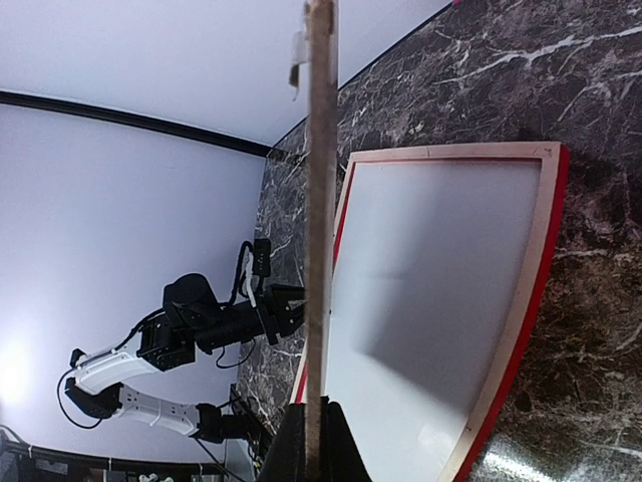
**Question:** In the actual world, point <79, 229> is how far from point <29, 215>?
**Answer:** 16.7 centimeters

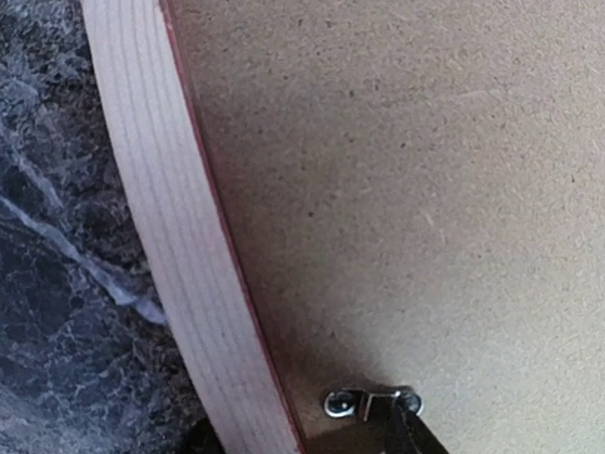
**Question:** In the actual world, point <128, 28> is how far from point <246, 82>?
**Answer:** 2.9 centimeters

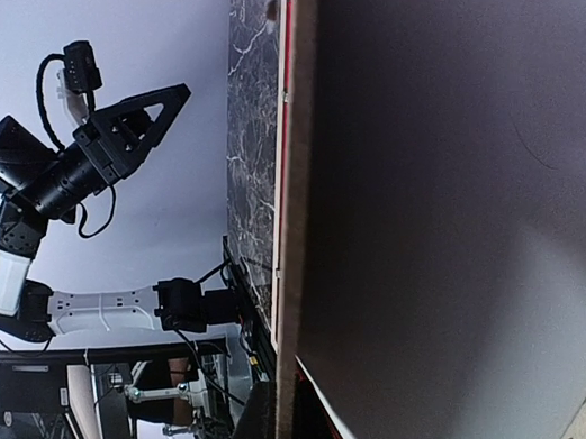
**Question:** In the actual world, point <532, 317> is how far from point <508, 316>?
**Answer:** 1.3 centimeters

